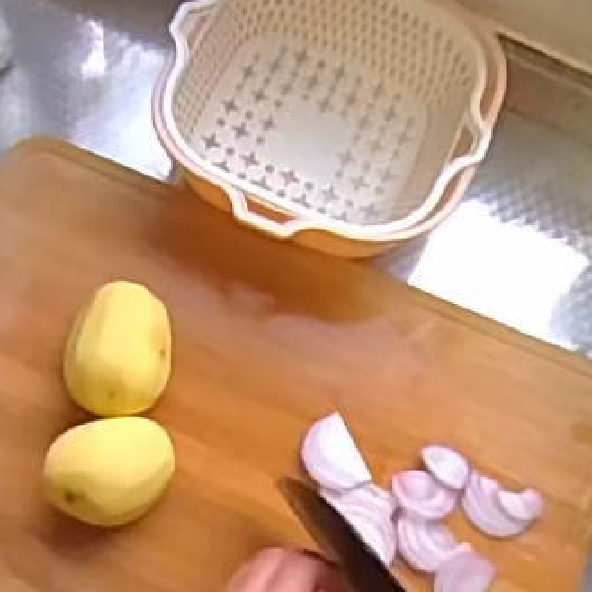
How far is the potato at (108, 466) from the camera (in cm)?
60.0
